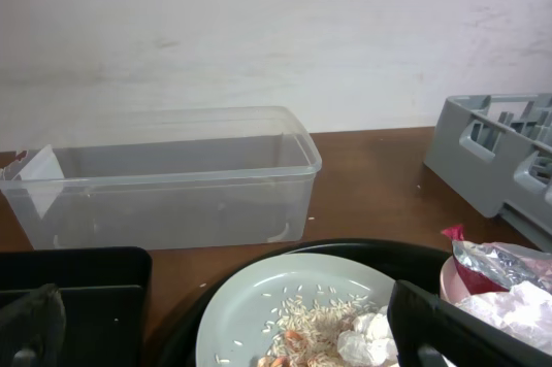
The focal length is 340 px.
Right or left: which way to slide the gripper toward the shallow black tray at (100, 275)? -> Left
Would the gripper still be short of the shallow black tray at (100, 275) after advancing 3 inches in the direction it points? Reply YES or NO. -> YES
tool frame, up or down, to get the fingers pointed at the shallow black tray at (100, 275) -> Down
